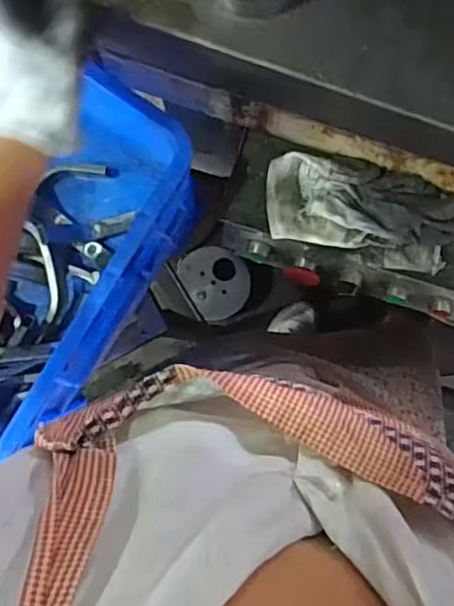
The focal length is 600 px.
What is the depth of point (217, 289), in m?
1.25
